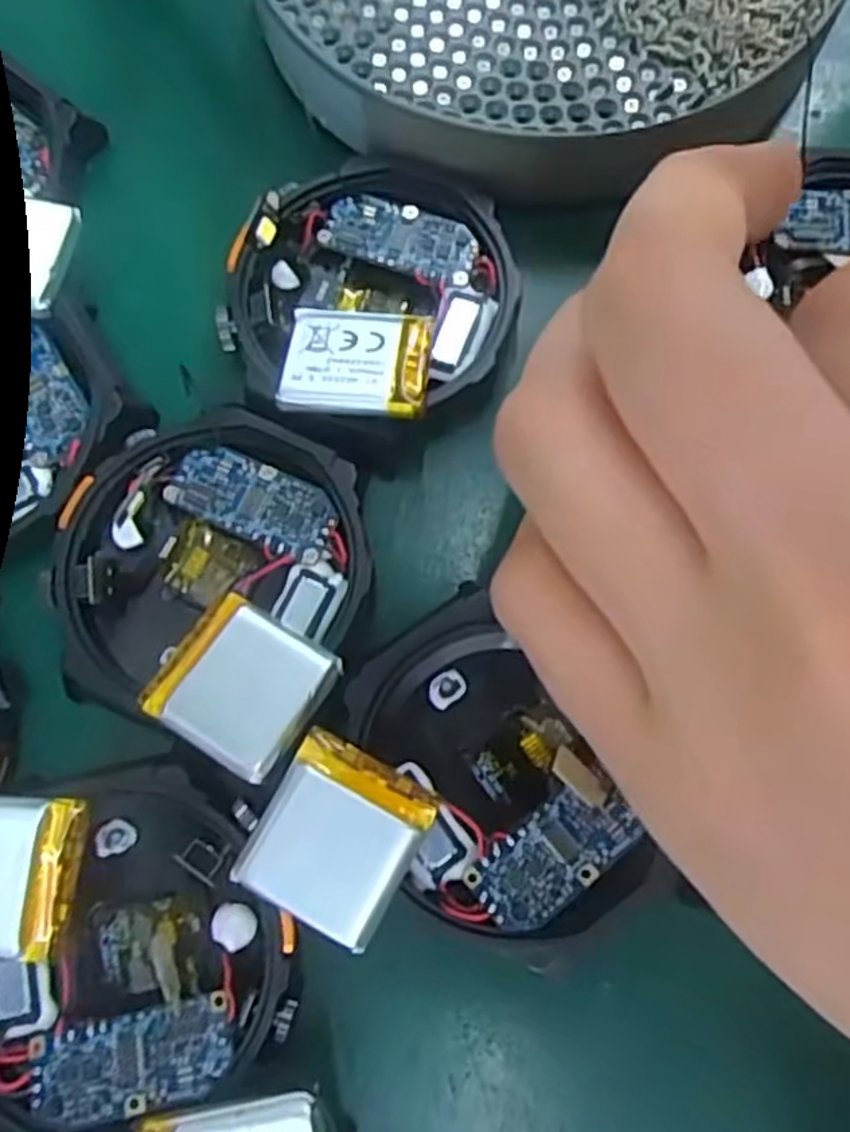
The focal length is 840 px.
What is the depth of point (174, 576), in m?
0.124
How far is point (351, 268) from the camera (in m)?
0.136
